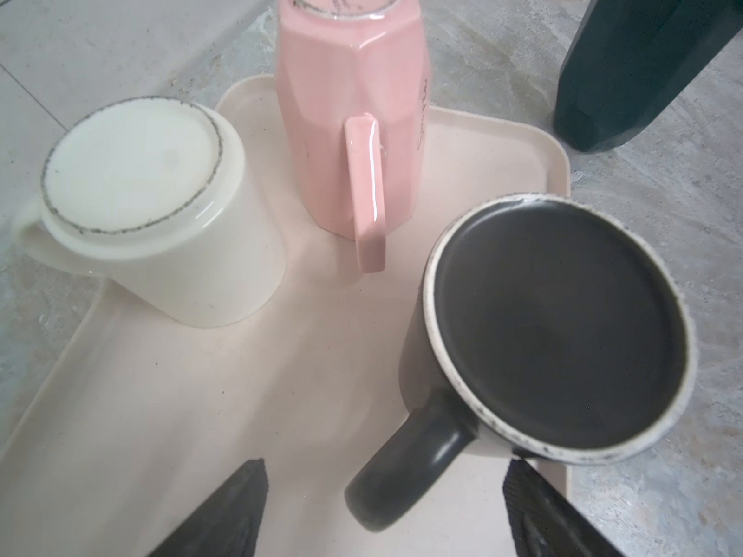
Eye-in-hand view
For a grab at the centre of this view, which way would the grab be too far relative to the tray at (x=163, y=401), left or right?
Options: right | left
right
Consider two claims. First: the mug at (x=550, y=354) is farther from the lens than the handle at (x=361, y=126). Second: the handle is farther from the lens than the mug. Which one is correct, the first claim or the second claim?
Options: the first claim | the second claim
the second claim
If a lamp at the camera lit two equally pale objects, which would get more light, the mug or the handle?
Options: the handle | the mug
the mug
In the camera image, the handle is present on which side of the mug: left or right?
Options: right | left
left
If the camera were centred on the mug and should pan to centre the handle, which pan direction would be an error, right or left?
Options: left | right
right
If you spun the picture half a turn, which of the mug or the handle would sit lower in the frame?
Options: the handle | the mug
the handle
